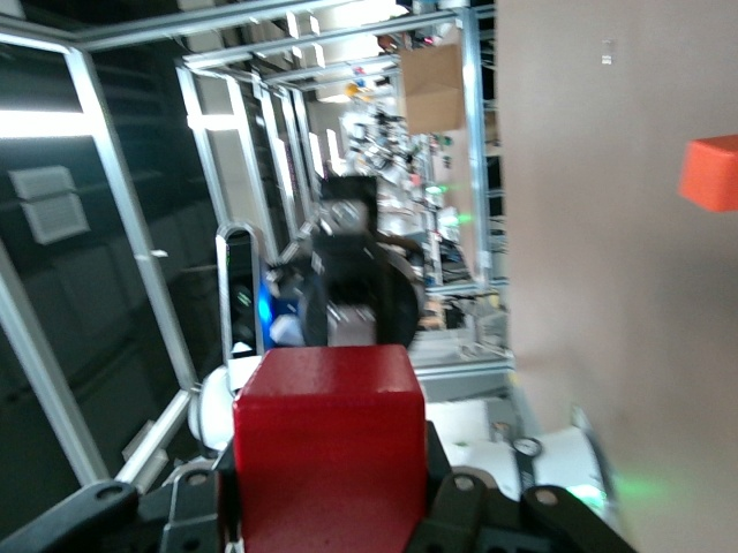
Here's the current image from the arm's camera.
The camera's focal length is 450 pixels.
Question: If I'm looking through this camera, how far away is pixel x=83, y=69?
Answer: Approx. 121 centimetres

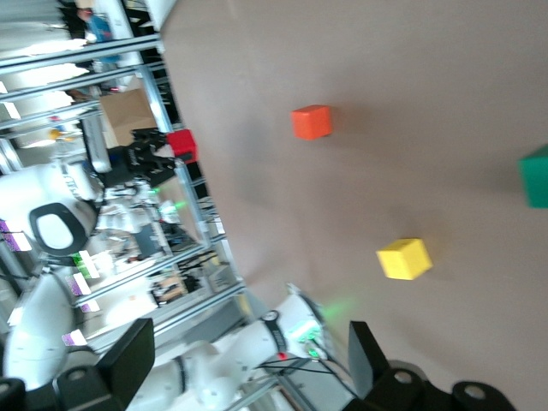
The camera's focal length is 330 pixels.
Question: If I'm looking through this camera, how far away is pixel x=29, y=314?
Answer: Approx. 64 centimetres

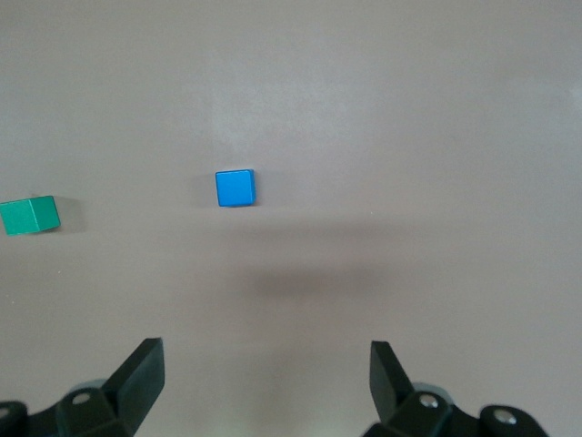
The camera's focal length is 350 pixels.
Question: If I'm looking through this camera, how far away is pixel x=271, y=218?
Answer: Approx. 56 centimetres

